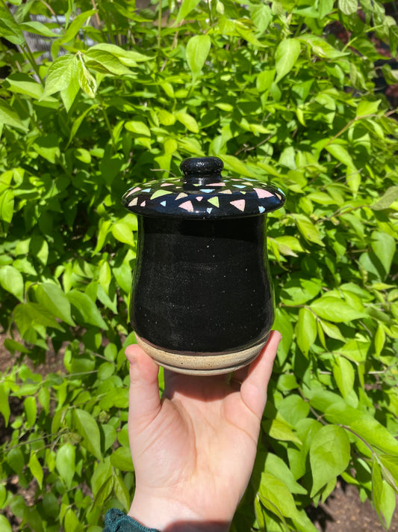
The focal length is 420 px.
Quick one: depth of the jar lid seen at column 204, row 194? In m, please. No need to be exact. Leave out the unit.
0.26

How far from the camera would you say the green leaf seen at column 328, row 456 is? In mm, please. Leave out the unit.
318

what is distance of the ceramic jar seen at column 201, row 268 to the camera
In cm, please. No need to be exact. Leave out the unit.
28

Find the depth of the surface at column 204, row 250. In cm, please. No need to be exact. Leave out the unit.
28

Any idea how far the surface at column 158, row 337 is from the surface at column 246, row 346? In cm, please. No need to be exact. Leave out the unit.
6

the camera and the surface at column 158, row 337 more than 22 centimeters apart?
Yes

